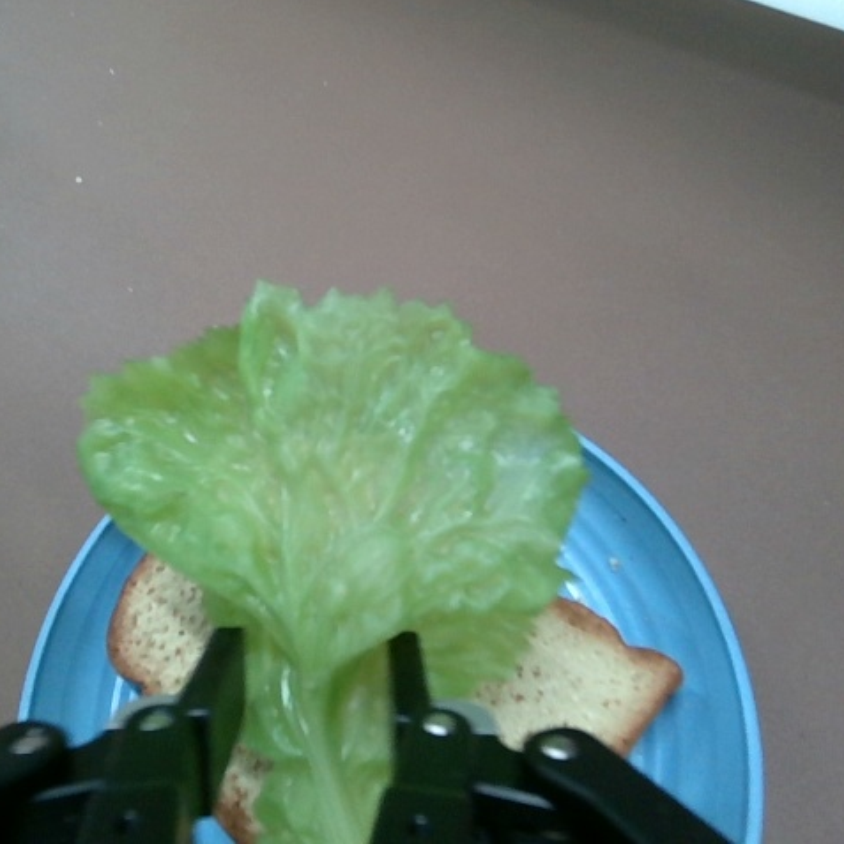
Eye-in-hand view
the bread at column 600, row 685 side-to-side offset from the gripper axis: 7.5 cm right
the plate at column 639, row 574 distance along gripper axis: 3.9 cm
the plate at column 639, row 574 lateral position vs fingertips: 9.3 cm right
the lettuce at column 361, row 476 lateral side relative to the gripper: Right
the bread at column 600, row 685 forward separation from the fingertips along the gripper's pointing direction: 1.8 cm
